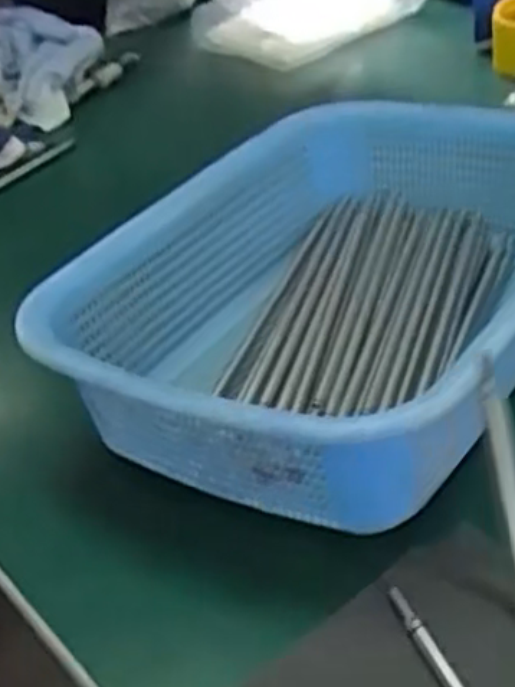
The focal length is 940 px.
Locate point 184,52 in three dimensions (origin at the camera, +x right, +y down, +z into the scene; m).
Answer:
(-0.075, -0.308, 1.043)

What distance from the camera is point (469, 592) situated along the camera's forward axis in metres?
0.41

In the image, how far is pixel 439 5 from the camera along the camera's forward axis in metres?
1.07

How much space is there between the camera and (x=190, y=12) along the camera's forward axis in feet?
3.46

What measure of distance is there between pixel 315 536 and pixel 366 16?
2.619 feet

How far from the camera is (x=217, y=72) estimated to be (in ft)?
3.35

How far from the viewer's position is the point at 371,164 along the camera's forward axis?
66.5cm

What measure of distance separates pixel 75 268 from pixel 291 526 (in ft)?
0.61

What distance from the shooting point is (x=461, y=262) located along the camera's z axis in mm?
605

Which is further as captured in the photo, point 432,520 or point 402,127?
point 402,127

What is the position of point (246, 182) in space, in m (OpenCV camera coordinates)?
(-0.006, -0.105, 0.632)

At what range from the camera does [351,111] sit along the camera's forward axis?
2.174 feet

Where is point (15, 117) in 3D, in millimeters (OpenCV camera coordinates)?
(-218, -204, 901)

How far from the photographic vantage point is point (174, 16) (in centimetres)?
109.1

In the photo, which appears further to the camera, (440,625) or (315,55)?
(315,55)

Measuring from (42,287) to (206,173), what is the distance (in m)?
0.16

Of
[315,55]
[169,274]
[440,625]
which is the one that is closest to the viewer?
[440,625]

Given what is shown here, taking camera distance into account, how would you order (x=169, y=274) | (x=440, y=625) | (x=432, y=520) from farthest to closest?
(x=169, y=274) > (x=432, y=520) > (x=440, y=625)

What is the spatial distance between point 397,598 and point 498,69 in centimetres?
66.3

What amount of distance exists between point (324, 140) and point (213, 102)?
0.39m

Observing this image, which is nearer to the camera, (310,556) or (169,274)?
(310,556)

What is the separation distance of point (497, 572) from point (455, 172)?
1.058ft

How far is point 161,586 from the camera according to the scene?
434 mm
